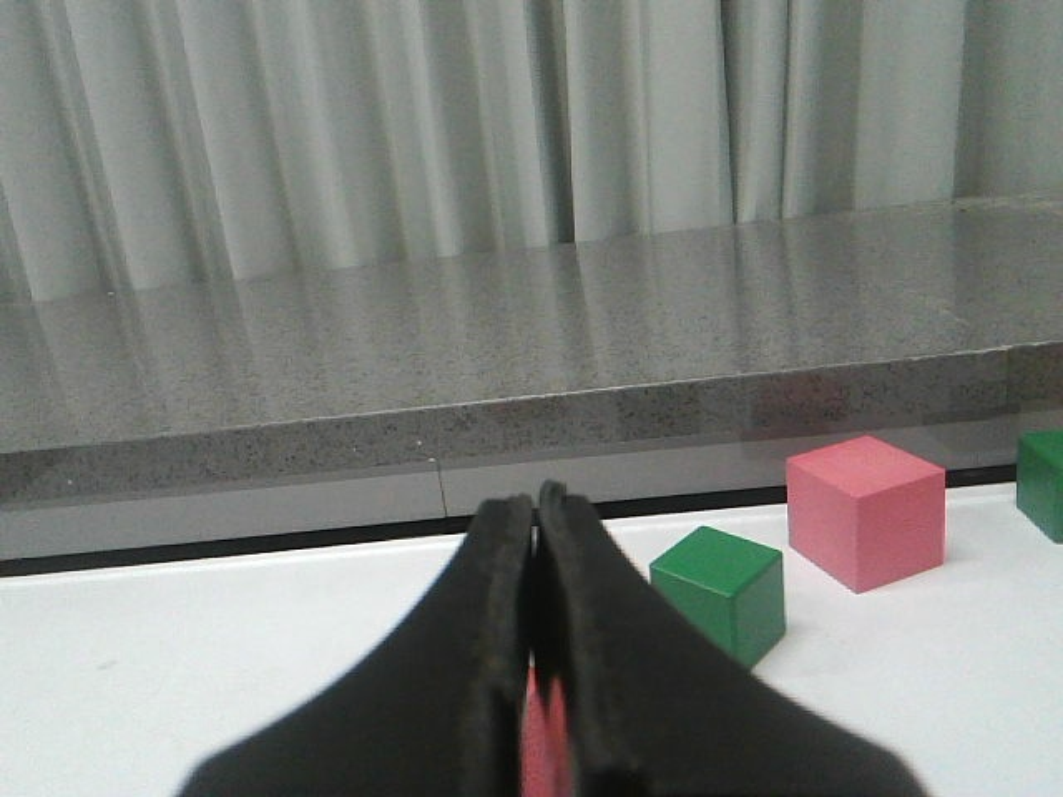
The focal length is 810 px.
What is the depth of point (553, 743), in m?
0.083
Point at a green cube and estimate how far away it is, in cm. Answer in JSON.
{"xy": [718, 576], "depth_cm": 40.5}
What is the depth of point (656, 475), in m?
0.570
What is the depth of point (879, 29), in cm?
109.5
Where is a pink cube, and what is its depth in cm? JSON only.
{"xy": [866, 498], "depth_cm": 44.4}
